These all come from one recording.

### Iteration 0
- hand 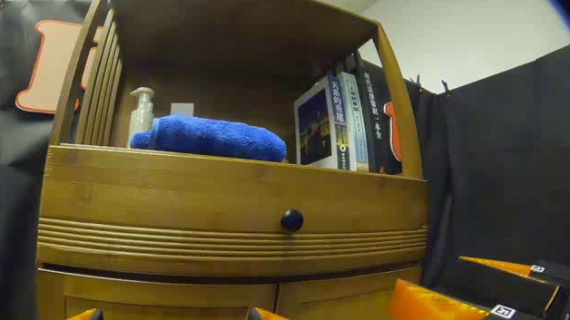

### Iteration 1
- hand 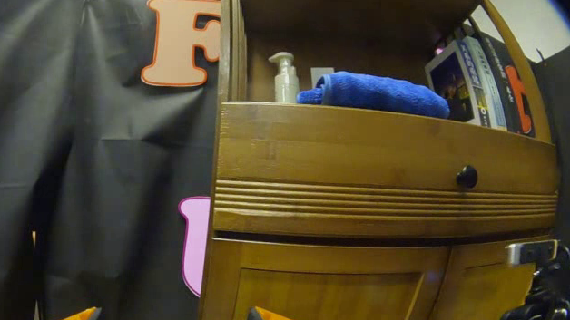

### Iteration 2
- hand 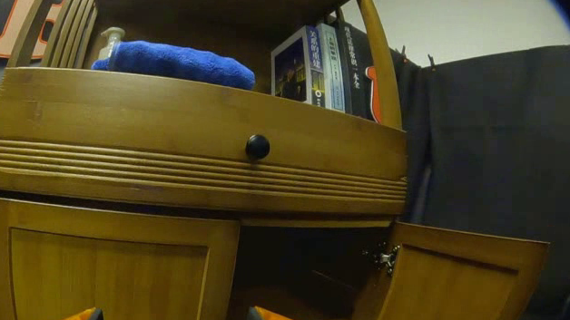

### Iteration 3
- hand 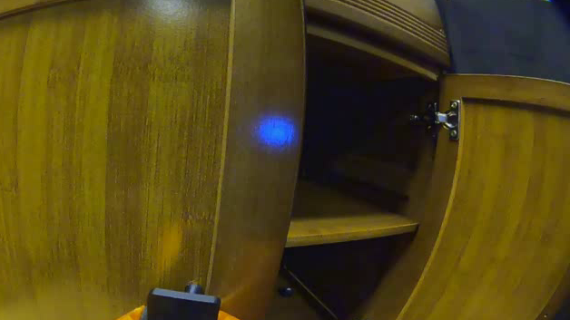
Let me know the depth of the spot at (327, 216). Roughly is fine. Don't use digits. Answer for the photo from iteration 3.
Thirty-four centimetres.
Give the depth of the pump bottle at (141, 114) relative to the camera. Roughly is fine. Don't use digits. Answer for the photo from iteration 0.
Fifty centimetres.
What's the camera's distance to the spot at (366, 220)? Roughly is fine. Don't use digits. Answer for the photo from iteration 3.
Thirty-four centimetres.
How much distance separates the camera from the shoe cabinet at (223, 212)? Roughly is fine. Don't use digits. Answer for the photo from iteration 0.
Twenty-nine centimetres.
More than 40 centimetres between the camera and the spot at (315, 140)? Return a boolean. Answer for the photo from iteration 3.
True
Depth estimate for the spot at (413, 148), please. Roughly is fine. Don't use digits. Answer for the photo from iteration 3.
Thirty-eight centimetres.
